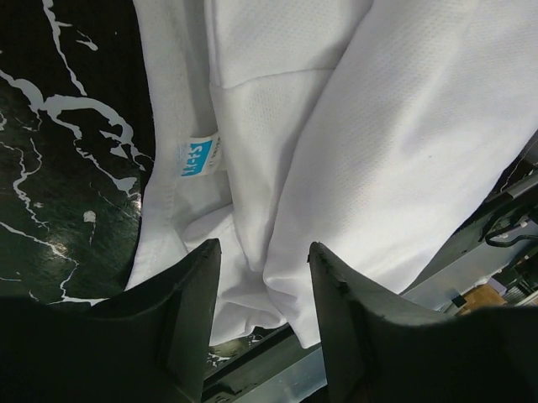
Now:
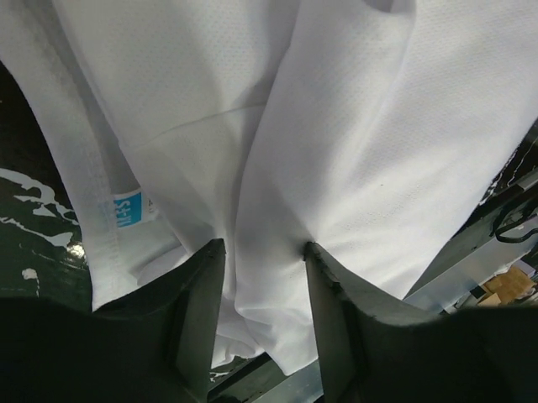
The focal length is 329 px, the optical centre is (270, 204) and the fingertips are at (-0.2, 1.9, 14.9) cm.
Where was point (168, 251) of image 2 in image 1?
[214, 210]
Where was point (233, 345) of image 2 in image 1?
[255, 316]
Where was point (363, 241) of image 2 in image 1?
[394, 217]
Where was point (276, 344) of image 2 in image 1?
[299, 315]
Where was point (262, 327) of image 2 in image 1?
[287, 297]
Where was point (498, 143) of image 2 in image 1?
[524, 126]
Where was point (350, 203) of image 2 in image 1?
[400, 170]
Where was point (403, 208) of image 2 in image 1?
[439, 183]
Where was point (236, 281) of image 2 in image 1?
[268, 252]
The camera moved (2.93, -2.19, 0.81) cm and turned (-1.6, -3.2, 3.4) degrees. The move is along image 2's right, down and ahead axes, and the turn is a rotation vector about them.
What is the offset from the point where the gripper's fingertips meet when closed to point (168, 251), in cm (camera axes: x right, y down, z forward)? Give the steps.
In image 1: (214, 210)
Lens distortion: small
With the camera's turn undone = (214, 210) rotated by (1.6, 3.2, -3.4) degrees = (233, 204)
Disparity in x = 233 - 168 = 65 px
Pixels from centre = 233 - 270 = -37 px
Depth = (focal length * move right - pixels from centre * move ahead) / disparity = (329 * 2.93 - (-37) * 0.81) / 65 = (963.97 - (-29.97)) / 65 = 993.94 / 65 = 15.3 cm
Right of the camera = (x - centre x) * depth / focal length = (168 - 270) * 15.3 / 329 = -4.7 cm
Down from the camera = (y - centre y) * depth / focal length = (251 - 204) * 15.3 / 329 = 2.2 cm
Offset = (right, down, depth) - fingertips = (-4.7, 2.2, 15.3) - (-0.2, 1.9, 14.9) = (-4.5, 0.3, 0.4) cm
Would closing now pinch that exact spot? maybe
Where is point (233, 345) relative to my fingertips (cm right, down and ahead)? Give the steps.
In image 1: (255, 316)
Lens distortion: small
With the camera's turn undone = (255, 316) rotated by (1.6, 3.2, -3.4) degrees = (280, 306)
Disparity in x = 280 - 233 = 47 px
Pixels from centre = 280 - 270 = 10 px
Depth = (focal length * move right - pixels from centre * move ahead) / disparity = (329 * 2.93 - 10 * 0.81) / 47 = (963.97 - 8.1) / 47 = 955.87 / 47 = 20.3 cm
Right of the camera = (x - centre x) * depth / focal length = (233 - 270) * 20.3 / 329 = -2.3 cm
Down from the camera = (y - centre y) * depth / focal length = (345 - 204) * 20.3 / 329 = 8.7 cm
Offset = (right, down, depth) - fingertips = (-2.3, 8.7, 20.3) - (-0.2, 1.9, 14.9) = (-2.1, 6.8, 5.4) cm
Would closing now pinch that exact spot? no
